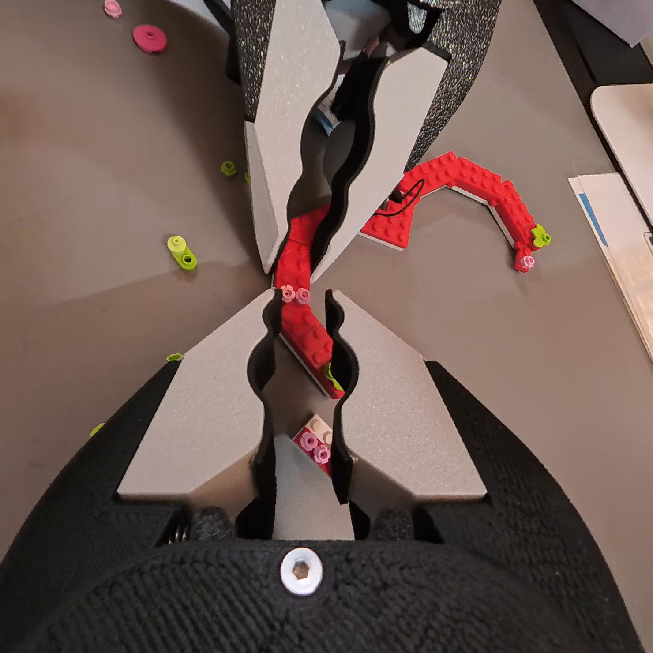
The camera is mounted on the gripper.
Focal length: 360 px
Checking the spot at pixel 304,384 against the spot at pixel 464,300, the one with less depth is the spot at pixel 304,384.
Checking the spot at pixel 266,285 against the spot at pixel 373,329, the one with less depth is the spot at pixel 373,329.
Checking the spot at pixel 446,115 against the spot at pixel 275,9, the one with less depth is the spot at pixel 275,9.
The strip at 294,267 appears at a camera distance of 6.4 inches.
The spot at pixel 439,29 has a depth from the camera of 5.0 inches.
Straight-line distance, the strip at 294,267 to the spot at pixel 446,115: 3.4 inches.
